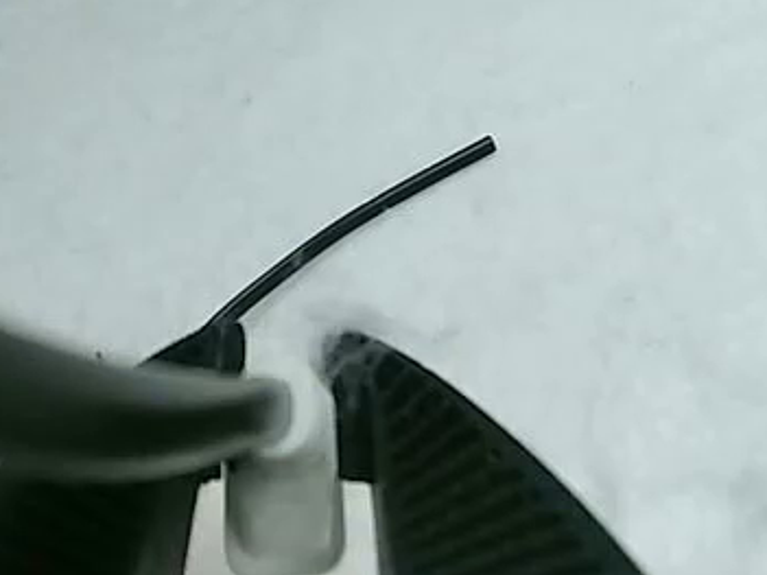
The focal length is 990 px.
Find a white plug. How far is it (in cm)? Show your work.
Position in the image: (280, 510)
Edge pixels: (226, 474), (337, 474)
Size in the image = 337 − 226 = 111 px
Real size ≈ 1.3 cm
Depth = focal length × real size / size in the image = 990 × 1.3 / 111 = 11.6 cm
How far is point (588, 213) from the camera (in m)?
0.272
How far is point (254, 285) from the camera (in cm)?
28.5
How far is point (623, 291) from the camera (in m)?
0.251
